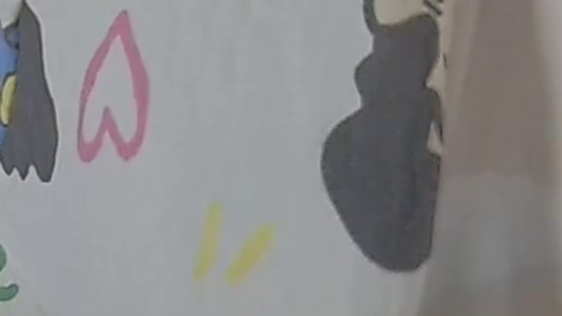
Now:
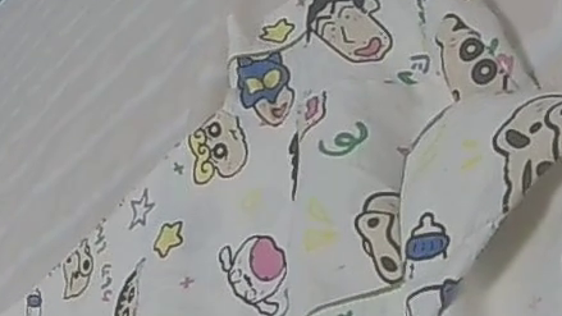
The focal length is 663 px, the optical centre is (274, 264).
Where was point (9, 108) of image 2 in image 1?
out of view
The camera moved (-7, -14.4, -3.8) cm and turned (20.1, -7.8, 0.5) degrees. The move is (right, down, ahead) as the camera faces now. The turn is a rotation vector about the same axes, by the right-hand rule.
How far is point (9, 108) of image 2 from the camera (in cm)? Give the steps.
In image 1: out of view, so can't triangulate
Depth ≈ 87.3 cm
